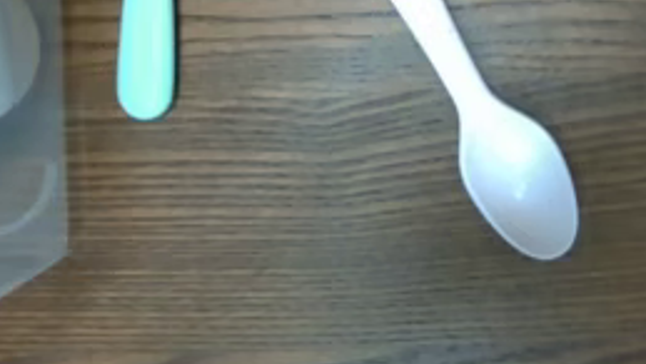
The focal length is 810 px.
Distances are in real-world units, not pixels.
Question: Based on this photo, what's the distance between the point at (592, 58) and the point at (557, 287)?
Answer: 7.9 centimeters

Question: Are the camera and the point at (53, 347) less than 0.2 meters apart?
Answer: no

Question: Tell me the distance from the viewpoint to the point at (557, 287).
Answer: 28.1 centimeters

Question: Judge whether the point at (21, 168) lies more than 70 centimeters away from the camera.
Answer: no

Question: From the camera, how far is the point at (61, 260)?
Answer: 31.6 centimeters

